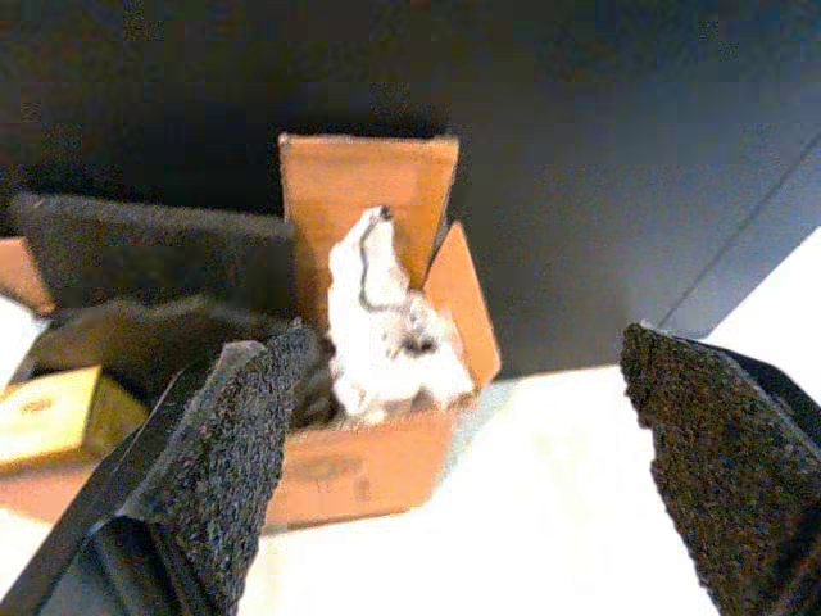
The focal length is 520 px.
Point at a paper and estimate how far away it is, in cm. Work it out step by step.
Pixel: (385, 334)
Edges: (354, 223), (407, 403)
Size in pixels = sqrt((407 - 354)^2 + (403 - 223)^2) = 188 px
Actual size ≈ 16.4 cm
Distance = focal length * actual size / size in pixels = 520 * 16.4 / 188 = 45.4 cm
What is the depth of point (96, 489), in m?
0.062
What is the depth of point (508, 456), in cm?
76.9
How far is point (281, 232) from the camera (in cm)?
45.9
